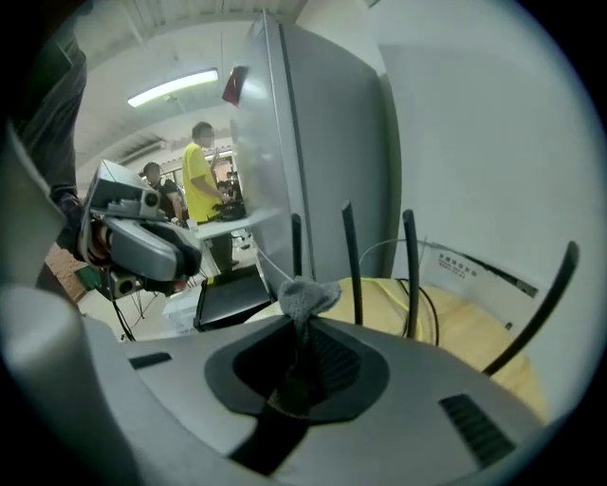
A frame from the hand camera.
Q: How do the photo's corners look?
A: Dark, with a round fisheye vignette.
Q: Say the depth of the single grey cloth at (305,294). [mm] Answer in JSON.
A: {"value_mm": 104}
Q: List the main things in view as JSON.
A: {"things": ["person in a yellow shirt", "person in dark clothing", "grey cabinet", "black antennas", "grey cloth", "robot gripper", "ceiling light", "cables"]}
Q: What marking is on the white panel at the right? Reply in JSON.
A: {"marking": "small dark printed text"}
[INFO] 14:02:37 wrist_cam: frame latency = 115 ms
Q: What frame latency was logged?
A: The logged frame latency was 115 ms.
